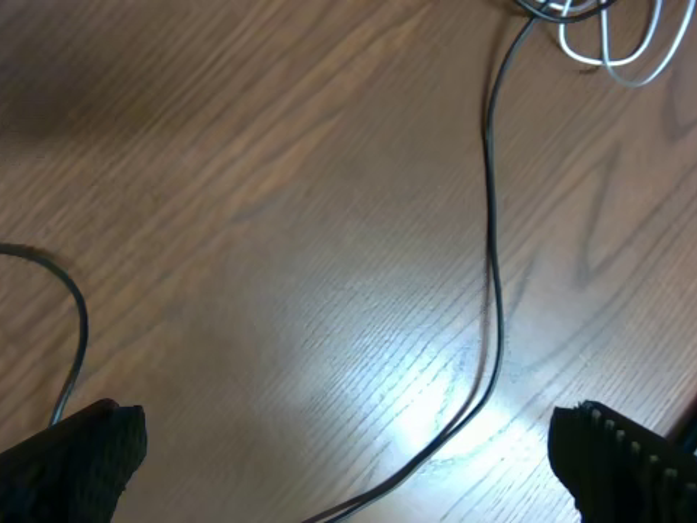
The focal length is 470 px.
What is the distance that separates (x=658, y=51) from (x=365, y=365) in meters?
0.34

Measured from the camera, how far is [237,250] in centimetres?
32.4

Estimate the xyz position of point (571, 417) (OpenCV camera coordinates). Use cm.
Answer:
(5.0, 3.5, 10.4)

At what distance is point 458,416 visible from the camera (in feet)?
1.18

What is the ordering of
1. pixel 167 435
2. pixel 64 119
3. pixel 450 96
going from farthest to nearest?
pixel 450 96, pixel 167 435, pixel 64 119

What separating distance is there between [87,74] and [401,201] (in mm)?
224

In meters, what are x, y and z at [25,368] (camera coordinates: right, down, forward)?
(-0.210, 0.069, 0.304)

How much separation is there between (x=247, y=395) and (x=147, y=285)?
0.10 metres

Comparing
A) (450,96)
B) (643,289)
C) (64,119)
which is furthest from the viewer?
(643,289)

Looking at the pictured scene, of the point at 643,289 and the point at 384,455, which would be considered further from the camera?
the point at 643,289

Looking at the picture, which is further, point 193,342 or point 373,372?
point 373,372

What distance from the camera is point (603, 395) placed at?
1.257 feet

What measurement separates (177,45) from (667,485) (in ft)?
1.11

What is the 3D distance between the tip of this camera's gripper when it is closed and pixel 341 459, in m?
0.28

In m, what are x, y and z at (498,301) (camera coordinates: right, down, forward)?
(0.114, 0.030, 0.358)

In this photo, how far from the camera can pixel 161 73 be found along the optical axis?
31.0 centimetres

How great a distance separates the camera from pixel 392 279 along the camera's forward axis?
1.133 feet

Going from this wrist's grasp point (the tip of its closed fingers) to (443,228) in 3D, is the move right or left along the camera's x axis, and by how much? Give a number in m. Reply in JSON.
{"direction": "right", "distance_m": 0.071}

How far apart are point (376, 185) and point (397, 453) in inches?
7.89

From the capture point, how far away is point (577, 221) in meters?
0.37

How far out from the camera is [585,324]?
37.6 centimetres

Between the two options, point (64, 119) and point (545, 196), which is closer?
point (64, 119)

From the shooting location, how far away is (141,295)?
0.32 meters

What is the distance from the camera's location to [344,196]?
0.34m

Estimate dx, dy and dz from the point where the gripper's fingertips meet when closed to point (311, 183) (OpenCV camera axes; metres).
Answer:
(-0.025, -0.088, 0.236)

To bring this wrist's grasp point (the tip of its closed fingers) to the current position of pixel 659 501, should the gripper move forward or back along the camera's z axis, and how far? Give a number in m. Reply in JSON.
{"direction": "back", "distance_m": 0.023}

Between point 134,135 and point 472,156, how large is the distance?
0.777ft
